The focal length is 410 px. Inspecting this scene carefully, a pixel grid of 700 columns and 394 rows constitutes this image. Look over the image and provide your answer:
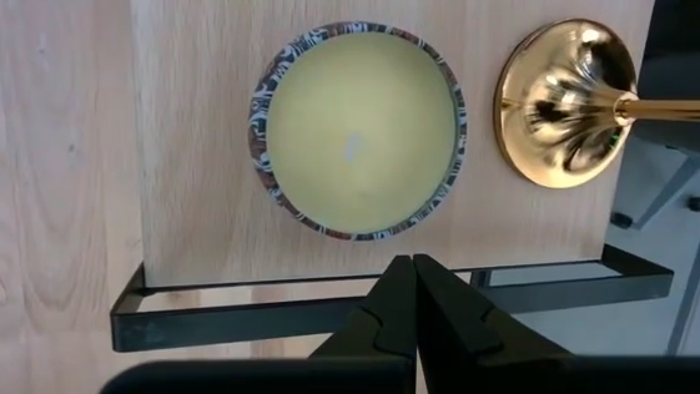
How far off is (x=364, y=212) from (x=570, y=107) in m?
0.090

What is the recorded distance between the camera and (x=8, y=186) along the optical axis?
248mm

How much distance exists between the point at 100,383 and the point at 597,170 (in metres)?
0.338

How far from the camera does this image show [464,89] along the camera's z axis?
150mm

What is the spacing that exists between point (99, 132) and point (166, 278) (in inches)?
6.34

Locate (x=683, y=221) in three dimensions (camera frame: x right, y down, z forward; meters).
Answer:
(1.286, 0.094, 1.479)

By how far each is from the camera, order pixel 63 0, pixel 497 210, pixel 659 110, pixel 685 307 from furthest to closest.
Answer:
pixel 685 307 → pixel 63 0 → pixel 497 210 → pixel 659 110

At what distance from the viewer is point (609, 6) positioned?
15.7cm

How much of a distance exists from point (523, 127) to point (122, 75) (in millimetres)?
230

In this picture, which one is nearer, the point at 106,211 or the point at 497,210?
the point at 497,210

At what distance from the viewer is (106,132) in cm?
25.4

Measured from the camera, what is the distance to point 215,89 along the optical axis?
0.129 m

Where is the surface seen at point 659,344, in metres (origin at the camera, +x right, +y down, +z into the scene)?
(1.304, 0.624, 1.617)

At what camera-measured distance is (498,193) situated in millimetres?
164

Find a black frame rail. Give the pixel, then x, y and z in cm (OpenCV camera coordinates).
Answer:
[305,318], at (-1.3, 3.7, 12.2)

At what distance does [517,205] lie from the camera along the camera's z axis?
0.168 m

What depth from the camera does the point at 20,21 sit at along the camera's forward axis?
0.759 ft

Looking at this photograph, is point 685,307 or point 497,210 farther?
point 685,307
